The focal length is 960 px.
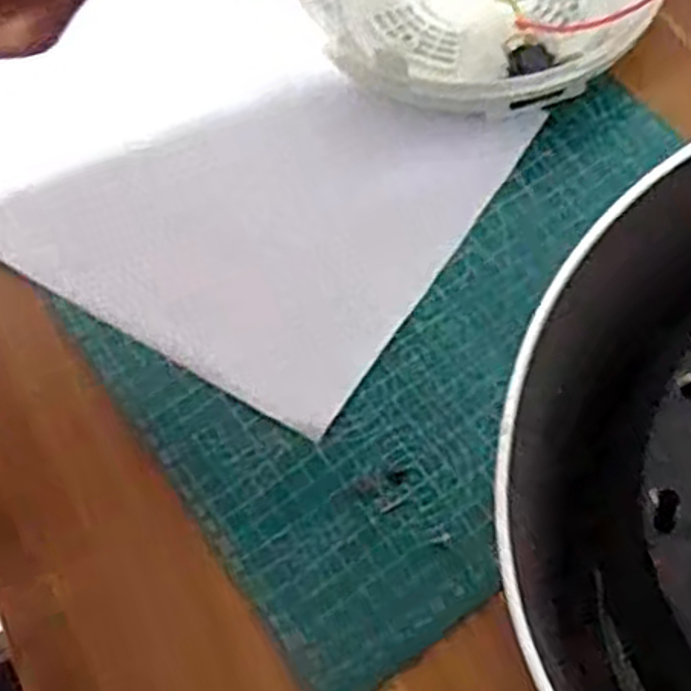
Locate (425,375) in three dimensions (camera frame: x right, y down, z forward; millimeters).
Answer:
(36, 13, 433)

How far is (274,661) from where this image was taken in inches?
15.30

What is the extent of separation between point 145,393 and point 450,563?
159 millimetres

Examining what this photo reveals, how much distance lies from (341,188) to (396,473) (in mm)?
181

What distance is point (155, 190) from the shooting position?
520 millimetres

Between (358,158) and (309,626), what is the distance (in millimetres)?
251

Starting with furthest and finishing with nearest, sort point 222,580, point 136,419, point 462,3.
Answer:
point 462,3
point 136,419
point 222,580

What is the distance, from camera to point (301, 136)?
1.671 ft

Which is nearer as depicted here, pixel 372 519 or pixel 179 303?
pixel 372 519

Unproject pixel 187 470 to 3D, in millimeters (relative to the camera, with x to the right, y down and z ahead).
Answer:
(-68, 54, 427)

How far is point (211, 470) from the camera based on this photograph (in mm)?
425

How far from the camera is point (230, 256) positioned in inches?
21.31

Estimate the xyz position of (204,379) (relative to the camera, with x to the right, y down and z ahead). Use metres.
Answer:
(-0.064, 0.016, 0.449)

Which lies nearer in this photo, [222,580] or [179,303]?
[222,580]

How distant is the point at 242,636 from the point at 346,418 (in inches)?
3.98

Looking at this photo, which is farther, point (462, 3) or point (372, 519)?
point (462, 3)

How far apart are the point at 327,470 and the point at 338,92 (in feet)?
0.65

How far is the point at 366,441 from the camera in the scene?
0.42 meters

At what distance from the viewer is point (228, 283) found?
546 millimetres

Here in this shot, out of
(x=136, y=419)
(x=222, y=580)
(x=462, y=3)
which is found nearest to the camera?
(x=222, y=580)

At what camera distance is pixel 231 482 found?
0.42 meters

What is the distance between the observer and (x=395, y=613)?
1.266 ft

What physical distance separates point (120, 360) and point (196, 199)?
0.363ft
